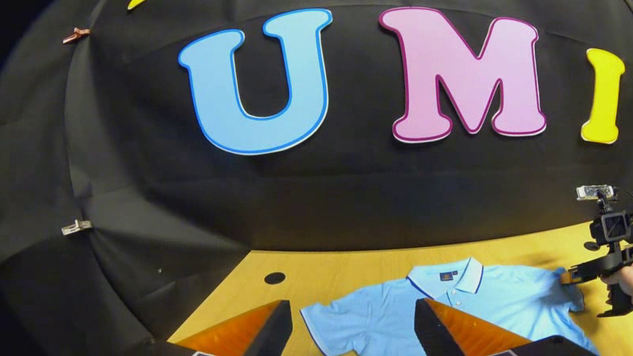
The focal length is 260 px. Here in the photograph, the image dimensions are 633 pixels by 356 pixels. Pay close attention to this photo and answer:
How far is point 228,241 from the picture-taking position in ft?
2.20

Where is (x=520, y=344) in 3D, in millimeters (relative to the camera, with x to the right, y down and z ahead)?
(80, 79, 58)

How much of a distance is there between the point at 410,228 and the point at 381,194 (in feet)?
0.42

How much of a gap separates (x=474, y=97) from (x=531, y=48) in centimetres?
21.2

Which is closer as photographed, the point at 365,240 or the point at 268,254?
the point at 365,240

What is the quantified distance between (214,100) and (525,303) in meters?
0.75

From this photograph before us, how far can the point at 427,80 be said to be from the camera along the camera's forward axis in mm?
406

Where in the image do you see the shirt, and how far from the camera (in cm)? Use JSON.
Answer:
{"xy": [402, 343], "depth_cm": 30.0}

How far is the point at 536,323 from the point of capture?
0.24 metres

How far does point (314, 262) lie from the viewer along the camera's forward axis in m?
0.60

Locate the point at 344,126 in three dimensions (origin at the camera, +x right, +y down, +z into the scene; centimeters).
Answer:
(5.0, -11.0, 46.9)

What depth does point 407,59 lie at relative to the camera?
0.40 m

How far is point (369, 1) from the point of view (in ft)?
1.23

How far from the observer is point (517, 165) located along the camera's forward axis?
42.9 cm

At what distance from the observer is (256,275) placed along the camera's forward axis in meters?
0.58

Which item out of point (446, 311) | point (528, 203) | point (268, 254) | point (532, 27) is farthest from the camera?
point (268, 254)

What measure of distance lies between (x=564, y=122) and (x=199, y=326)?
0.93 m

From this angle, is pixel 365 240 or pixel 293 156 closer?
pixel 293 156
